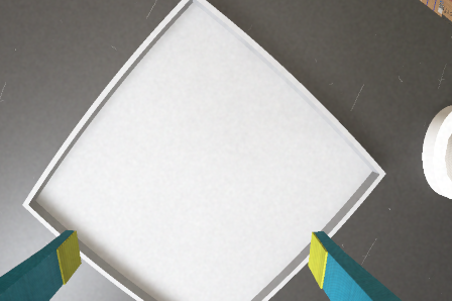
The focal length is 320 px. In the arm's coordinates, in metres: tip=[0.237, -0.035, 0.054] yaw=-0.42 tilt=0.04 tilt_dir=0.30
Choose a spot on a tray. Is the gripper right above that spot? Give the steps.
Tray: at (203, 175)
Spot straight below the gripper: (196, 192)
Offset right in the picture ≈ 0.005 m
Offset up in the picture ≈ 0.013 m
Picture right, in the arm's axes = (cos(yaw), sin(yaw)) = (cos(-0.42), sin(-0.42)) = (0.913, -0.408)
Picture up, in the arm's axes = (-sin(yaw), cos(yaw)) = (0.408, 0.913)
Move = offset right * picture right + offset up * picture up = 0.005 * (0.913, -0.408) + 0.013 * (0.408, 0.913) = (0.010, 0.010) m
Goal = tip + move = (0.237, -0.035) + (0.010, 0.010) = (0.247, -0.025) m
Distance to move = sqrt(0.010^2 + 0.010^2) = 0.014 m
Lined up (within 0.02 m)? 0.014 < 0.02, so yes
